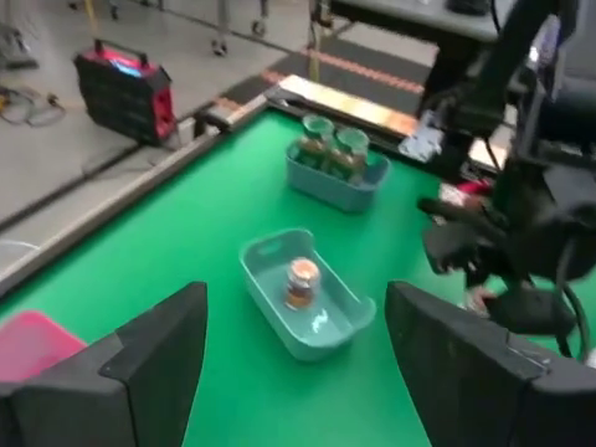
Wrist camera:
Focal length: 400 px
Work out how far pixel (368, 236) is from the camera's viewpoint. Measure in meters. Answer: around 0.611 m
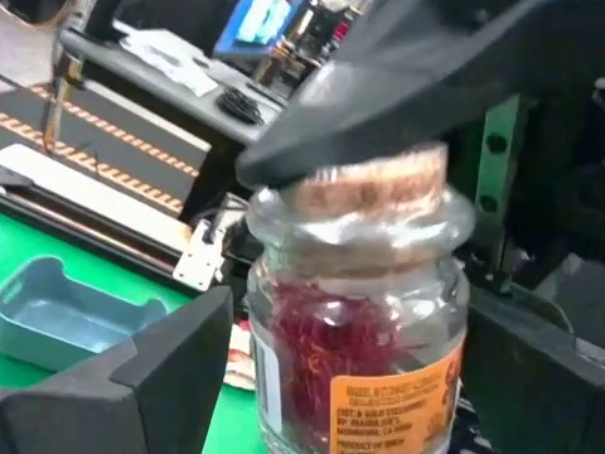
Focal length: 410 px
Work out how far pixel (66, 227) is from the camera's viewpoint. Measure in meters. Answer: around 0.559 m
